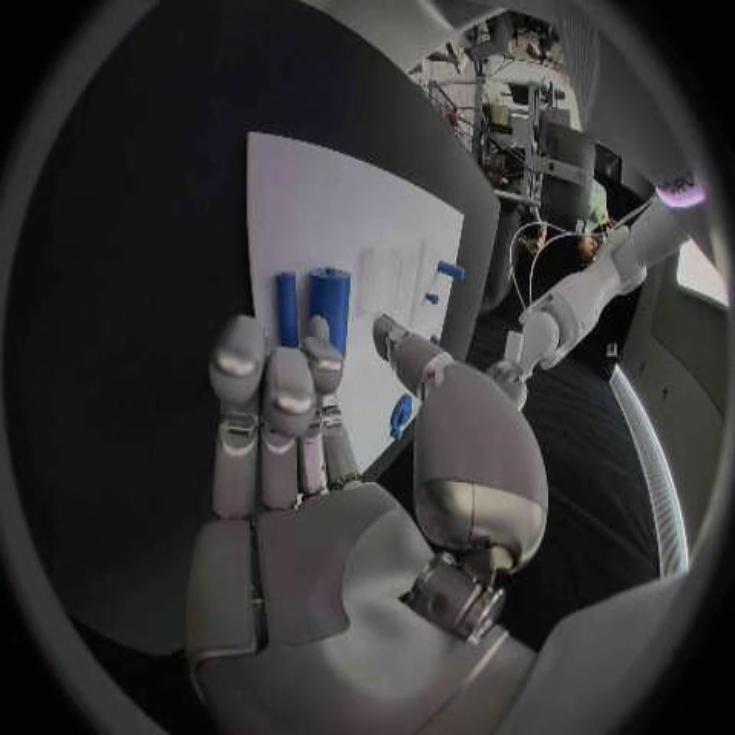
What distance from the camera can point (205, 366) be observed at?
0.420ft

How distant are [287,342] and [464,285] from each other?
1.600 feet

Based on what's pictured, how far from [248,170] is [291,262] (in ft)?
0.207

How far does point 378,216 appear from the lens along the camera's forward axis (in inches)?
7.56

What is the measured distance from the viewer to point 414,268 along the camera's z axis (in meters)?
0.269

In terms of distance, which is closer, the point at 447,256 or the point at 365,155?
the point at 365,155

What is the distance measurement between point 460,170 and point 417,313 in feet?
0.787

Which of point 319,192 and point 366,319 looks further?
point 366,319

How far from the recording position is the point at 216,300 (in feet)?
0.383

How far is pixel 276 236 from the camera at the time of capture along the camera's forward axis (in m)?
0.128

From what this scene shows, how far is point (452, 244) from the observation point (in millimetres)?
337

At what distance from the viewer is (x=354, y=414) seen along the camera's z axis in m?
0.281

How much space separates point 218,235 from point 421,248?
0.248 m

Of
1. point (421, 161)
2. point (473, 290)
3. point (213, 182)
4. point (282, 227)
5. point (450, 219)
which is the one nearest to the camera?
point (213, 182)

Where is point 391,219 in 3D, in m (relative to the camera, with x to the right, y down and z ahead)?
(0.033, -0.131, 0.205)

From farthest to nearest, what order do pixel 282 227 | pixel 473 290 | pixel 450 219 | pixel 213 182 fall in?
pixel 473 290 → pixel 450 219 → pixel 282 227 → pixel 213 182

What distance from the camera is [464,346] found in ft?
2.287

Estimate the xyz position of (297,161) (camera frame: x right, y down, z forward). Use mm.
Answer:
(-46, -119, 116)

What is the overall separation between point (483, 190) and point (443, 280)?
27.4cm

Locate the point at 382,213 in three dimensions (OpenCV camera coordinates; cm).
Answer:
(2.1, -12.9, 19.3)

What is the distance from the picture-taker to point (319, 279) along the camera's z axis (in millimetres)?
147

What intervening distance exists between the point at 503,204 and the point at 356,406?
1448 mm

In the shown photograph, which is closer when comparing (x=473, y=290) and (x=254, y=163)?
(x=254, y=163)
